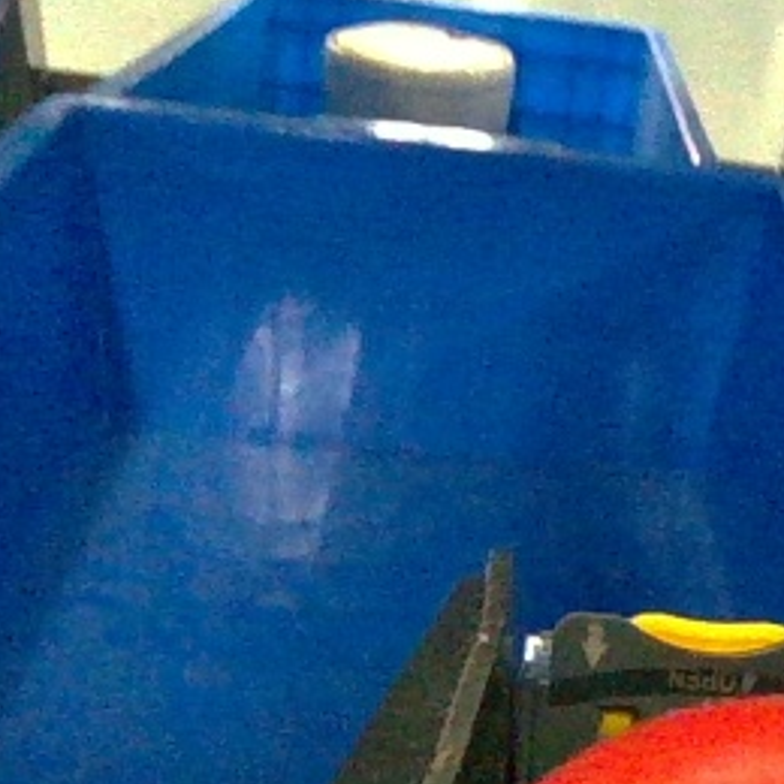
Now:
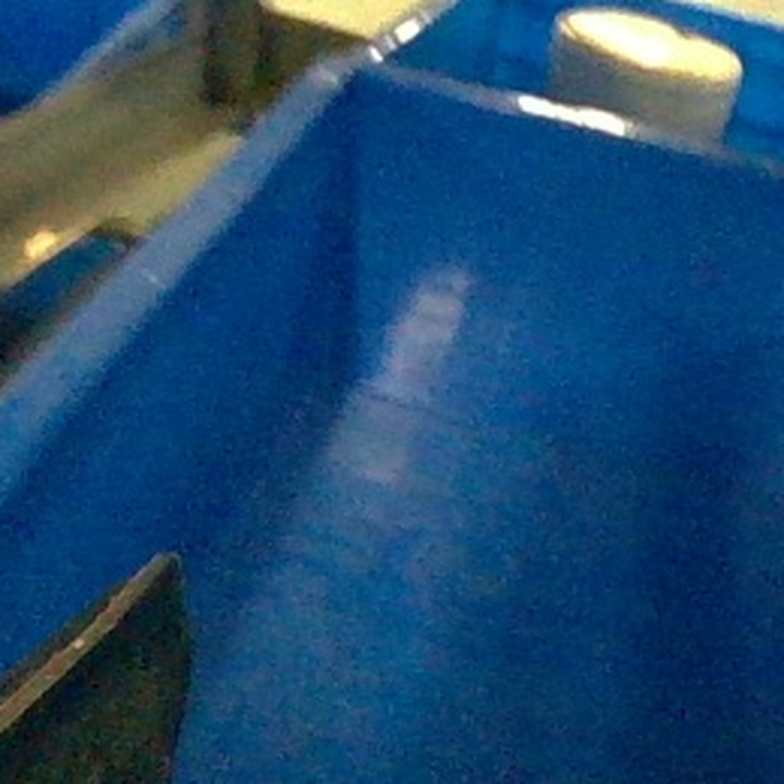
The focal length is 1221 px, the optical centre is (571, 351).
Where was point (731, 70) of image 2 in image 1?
[503, 64]
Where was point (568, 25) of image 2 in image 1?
[336, 42]
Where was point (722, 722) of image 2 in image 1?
hidden
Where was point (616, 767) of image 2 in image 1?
hidden
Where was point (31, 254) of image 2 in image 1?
out of view
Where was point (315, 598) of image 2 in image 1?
[104, 634]
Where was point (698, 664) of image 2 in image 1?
hidden
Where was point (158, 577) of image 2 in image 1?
on the gripper
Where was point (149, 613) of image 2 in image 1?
on the gripper
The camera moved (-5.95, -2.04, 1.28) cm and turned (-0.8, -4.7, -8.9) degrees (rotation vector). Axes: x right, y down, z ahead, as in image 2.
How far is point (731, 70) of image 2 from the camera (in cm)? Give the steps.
Match in image 1: (503, 64)
Lens distortion: small
With the camera's turn undone = (503, 64) rotated by (0.8, 4.7, 8.9) degrees = (649, 47)
Parallax in x = 649 - 731 = -82 px
Pixels from centre = 649 - 571 = 78 px
Depth = (focal length * move right - pixels from centre * move ahead) / parallax = (1221 * (-5.95) - 78 * 1.28) / (-82) = (-7264.95 - 99.84) / (-82) = -7364.79 / (-82) = 89.8 cm
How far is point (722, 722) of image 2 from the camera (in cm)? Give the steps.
Match in image 1: hidden, so can't triangulate
Depth by eye ~ 49.6 cm
